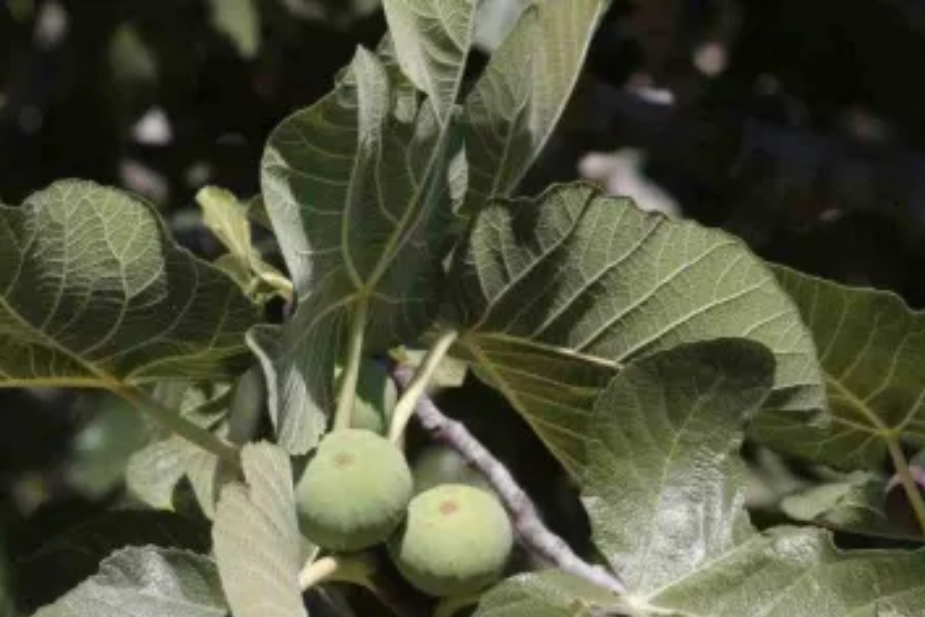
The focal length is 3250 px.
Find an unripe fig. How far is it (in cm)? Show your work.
Pixel: (354, 492)
Edges: (320, 545), (385, 440)
Apparent span = √((385 − 320)² + (545 − 440)²) = 123 px
Actual span ≈ 3.0 cm
Distance from the camera = focal length × actual span / apparent span = 3250 × 3.0 / 123 = 79.3 cm
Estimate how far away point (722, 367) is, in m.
0.830
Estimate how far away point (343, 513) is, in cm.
79.4
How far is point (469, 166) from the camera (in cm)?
84.6
